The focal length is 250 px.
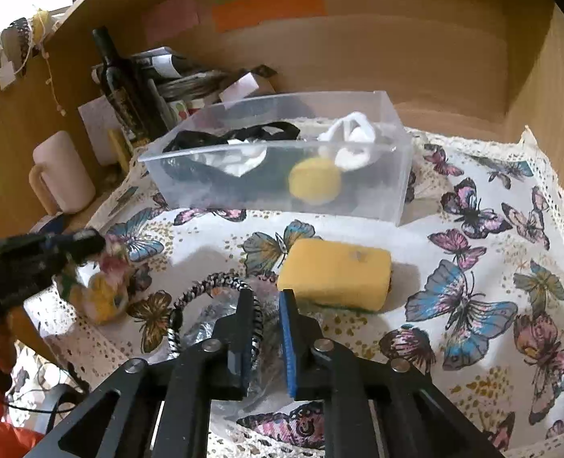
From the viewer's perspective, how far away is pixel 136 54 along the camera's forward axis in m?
0.288

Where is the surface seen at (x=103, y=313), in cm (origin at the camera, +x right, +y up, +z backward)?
(-14.1, -6.7, -15.0)

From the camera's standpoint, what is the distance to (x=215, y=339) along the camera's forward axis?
0.080 metres

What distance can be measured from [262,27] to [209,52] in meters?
0.121

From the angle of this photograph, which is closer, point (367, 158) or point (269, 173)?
point (367, 158)

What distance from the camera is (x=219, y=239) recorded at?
0.218 metres

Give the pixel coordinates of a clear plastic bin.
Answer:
(399, 171)

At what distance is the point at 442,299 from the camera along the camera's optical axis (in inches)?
5.05

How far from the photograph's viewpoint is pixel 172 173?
9.15 inches

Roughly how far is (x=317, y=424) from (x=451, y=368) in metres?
0.082

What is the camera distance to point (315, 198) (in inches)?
8.41

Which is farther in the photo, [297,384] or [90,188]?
[90,188]

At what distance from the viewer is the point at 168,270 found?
19.9 centimetres

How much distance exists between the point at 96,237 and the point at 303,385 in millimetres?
201

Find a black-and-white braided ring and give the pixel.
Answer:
[205,289]

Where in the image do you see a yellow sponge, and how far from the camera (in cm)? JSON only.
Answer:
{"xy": [334, 276], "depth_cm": 13.7}

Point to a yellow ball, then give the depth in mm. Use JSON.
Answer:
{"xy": [315, 179], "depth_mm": 199}

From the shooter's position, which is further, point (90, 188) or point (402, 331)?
point (90, 188)

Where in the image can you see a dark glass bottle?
(125, 87)

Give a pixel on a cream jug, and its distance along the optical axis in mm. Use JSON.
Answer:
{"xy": [64, 171], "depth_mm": 299}

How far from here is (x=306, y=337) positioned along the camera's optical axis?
0.277ft

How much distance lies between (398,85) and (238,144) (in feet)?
1.060

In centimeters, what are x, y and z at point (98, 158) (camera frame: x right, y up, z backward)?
(-38.3, 15.4, -40.5)
